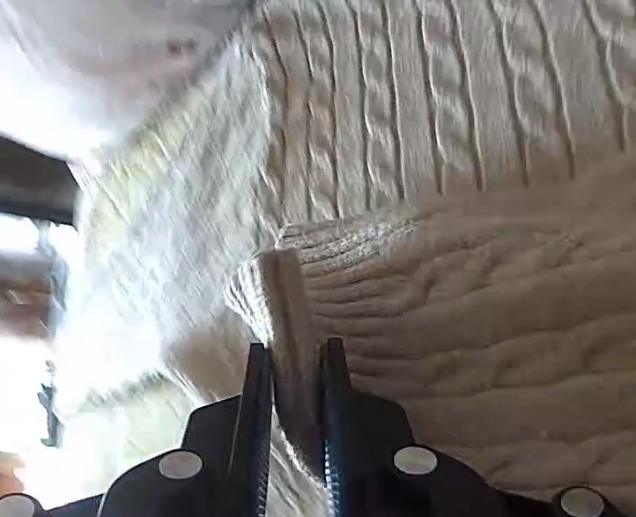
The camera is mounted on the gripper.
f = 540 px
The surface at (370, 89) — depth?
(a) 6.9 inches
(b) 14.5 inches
a
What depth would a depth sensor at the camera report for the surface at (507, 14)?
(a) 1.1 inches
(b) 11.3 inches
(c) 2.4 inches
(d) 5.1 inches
d
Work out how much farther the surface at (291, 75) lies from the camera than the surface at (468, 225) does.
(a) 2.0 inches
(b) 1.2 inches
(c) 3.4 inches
c
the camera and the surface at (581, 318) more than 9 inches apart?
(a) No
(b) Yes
a
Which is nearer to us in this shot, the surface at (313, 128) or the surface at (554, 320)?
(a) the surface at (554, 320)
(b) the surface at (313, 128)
a
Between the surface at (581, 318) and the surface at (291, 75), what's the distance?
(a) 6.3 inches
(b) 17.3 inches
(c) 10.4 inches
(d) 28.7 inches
a
